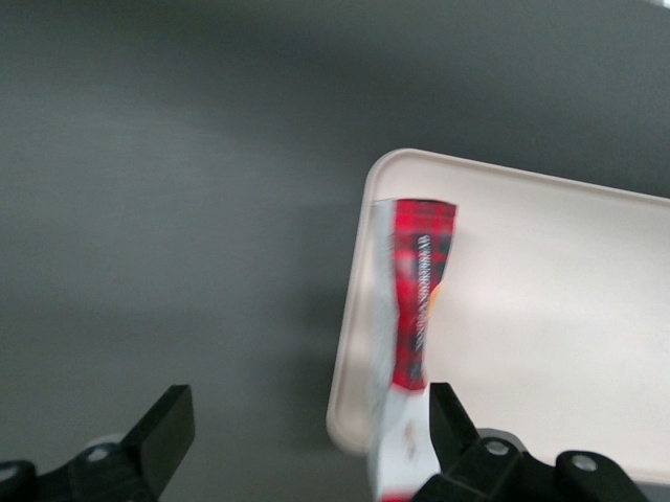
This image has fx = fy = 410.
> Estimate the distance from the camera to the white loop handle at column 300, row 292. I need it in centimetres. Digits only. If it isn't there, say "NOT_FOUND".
NOT_FOUND
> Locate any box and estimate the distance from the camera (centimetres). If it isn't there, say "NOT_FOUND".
column 419, row 303, 24.2 centimeters
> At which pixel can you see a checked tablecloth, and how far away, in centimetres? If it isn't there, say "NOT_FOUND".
NOT_FOUND
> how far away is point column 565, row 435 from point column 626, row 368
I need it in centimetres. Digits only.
8.7
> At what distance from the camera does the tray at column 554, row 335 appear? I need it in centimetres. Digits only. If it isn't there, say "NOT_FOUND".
37.5
